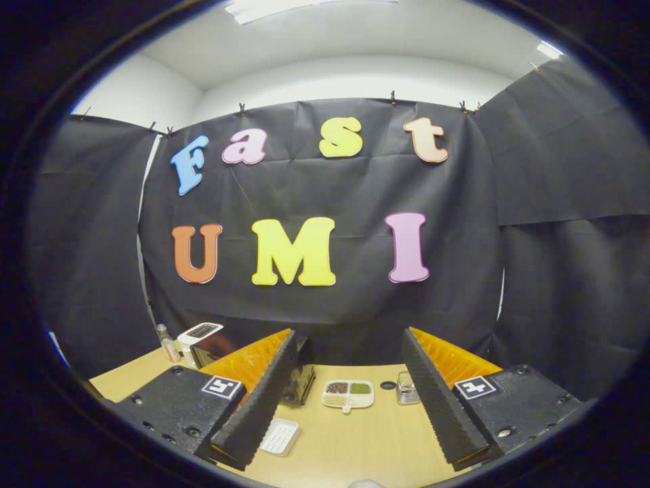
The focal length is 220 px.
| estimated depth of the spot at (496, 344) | 60.0 cm |
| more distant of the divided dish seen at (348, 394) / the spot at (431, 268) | The spot at (431, 268) |
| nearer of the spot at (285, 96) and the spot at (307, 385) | The spot at (307, 385) |
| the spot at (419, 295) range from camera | 77.1 cm |
